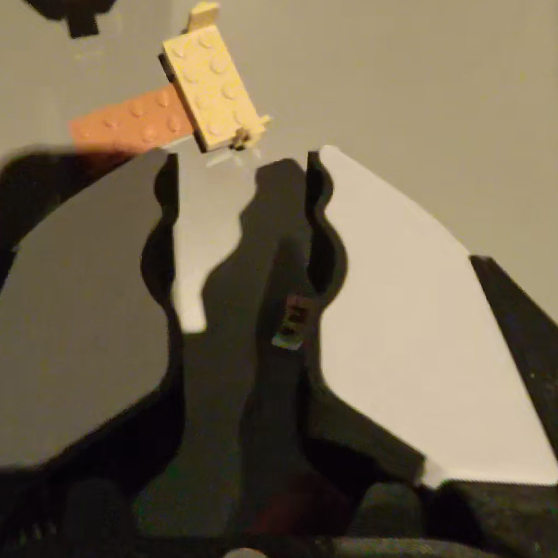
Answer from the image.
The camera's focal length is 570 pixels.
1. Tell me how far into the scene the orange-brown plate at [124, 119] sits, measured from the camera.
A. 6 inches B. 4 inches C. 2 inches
A.
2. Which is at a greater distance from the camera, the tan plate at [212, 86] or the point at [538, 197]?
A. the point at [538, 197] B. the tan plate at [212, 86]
A.
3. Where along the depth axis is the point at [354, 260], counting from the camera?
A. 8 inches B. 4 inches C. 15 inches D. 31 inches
B.
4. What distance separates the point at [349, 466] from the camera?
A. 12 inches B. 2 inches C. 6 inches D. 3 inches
D.
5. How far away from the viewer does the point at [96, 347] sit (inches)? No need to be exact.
3 inches
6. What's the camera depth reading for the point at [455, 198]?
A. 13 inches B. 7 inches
B.
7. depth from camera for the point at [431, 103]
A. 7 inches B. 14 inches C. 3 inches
A.
